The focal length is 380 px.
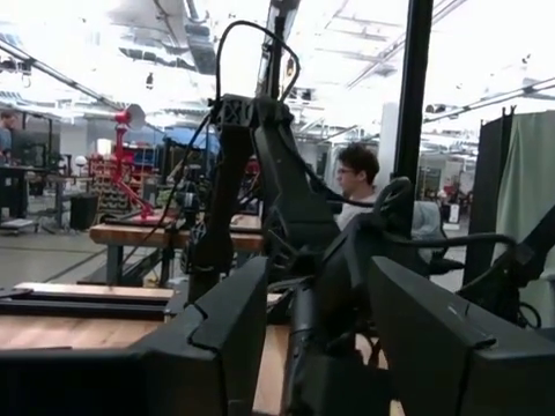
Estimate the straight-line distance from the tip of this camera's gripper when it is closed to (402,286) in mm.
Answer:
29

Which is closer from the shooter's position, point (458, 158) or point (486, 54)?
point (486, 54)

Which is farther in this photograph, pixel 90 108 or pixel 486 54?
pixel 90 108

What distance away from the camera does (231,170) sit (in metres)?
0.584

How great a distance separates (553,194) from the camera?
241.3 centimetres

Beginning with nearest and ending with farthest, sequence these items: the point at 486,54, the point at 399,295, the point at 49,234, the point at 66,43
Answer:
the point at 399,295, the point at 486,54, the point at 66,43, the point at 49,234

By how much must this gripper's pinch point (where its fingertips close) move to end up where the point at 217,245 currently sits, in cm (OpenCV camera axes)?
(-11.6, 4.5, 54.5)

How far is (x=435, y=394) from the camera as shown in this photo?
2.70 inches

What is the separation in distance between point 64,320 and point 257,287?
0.685 m

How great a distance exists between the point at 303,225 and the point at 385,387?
165 mm

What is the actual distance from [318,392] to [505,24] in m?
4.260

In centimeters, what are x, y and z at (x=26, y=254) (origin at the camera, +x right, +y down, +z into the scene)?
(-266.6, 49.8, 402.1)

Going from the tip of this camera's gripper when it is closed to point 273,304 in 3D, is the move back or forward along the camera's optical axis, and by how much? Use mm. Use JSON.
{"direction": "forward", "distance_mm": 587}

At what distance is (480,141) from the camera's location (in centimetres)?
291.9

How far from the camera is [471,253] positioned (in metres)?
2.881

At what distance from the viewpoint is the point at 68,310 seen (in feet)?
2.176

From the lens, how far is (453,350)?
6.2 centimetres

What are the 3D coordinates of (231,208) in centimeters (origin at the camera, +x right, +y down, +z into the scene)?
(-7.5, 0.1, 62.5)

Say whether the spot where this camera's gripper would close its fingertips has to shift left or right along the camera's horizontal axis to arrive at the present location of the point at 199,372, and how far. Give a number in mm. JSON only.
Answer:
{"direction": "left", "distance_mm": 24}

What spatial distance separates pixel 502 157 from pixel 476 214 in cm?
47.5

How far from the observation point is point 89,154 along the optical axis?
17.733ft

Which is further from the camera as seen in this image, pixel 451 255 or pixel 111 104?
pixel 111 104

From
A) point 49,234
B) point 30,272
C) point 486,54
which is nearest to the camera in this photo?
point 30,272

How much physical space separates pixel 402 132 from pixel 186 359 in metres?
0.698

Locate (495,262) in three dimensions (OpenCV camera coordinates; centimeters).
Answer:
(43.6, 11.0, 73.1)

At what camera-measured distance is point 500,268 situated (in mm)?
729
